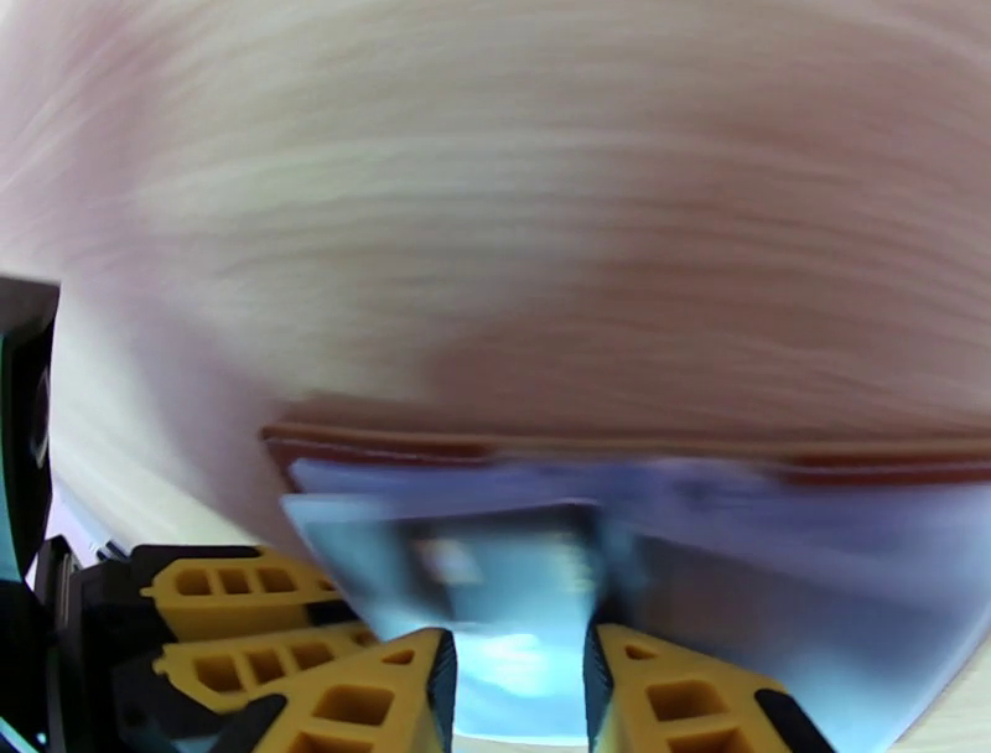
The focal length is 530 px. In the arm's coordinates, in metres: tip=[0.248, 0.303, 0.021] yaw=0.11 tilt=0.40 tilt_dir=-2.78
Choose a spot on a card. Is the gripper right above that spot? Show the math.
Card: pixel (497, 581)
Spot straight below the gripper: (533, 625)
Gap right in the picture ≈ -0.007 m
Gap up in the picture ≈ 0.011 m
Picture right, in the arm's axes = (cos(yaw), sin(yaw)) = (cos(0.11), sin(0.11)) = (0.994, 0.110)
Picture up, in the arm's axes = (-sin(yaw), cos(yaw)) = (-0.110, 0.994)
Move = gap right · picture right + gap up · picture up = -0.007 · (0.994, 0.110) + 0.011 · (-0.110, 0.994) = (-0.008, 0.010) m
Goal = tip + move = (0.248, 0.303) + (-0.008, 0.010) = (0.240, 0.313) m
Distance to move = √((-0.008)² + 0.010²) = 0.013 m
Lined up (within 0.02 m)? 0.013 < 0.02, so yes
